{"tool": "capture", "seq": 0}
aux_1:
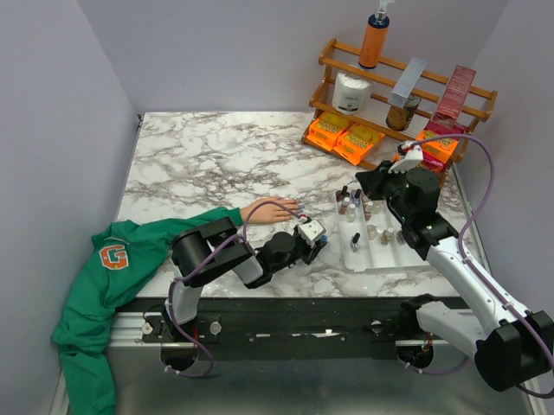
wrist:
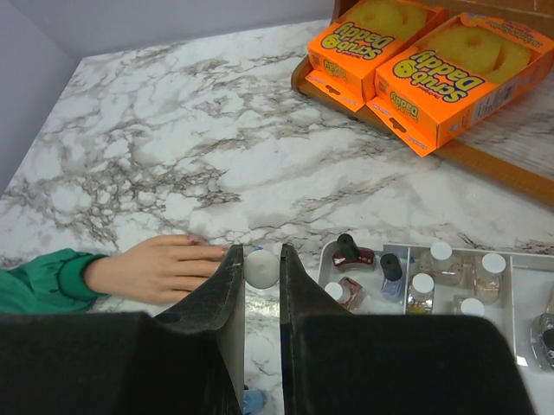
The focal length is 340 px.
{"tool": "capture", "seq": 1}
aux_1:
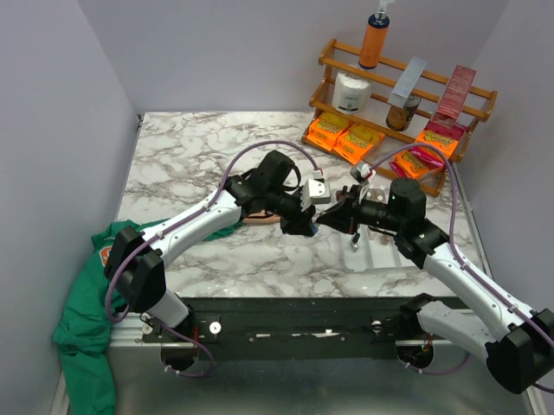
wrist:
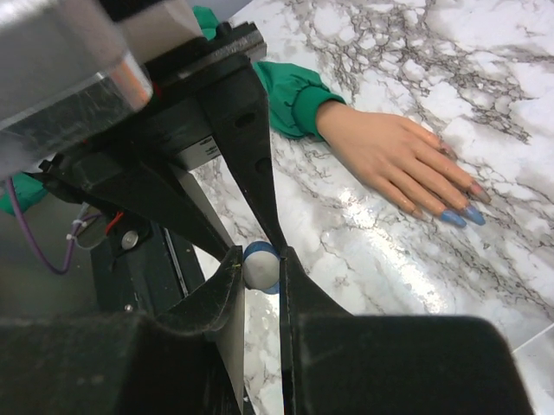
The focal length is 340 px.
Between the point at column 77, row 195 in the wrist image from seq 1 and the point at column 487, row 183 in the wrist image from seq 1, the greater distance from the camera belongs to the point at column 77, row 195 in the wrist image from seq 1.
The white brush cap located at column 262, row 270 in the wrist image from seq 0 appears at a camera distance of five inches.
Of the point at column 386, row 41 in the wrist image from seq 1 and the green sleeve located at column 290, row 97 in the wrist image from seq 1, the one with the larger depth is the point at column 386, row 41 in the wrist image from seq 1.
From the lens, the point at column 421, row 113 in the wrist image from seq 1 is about sixteen inches away.
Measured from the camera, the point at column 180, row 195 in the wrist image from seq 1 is five inches away.
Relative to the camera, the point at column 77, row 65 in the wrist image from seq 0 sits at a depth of thirty-two inches.
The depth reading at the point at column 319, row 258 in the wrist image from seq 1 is fifteen inches.
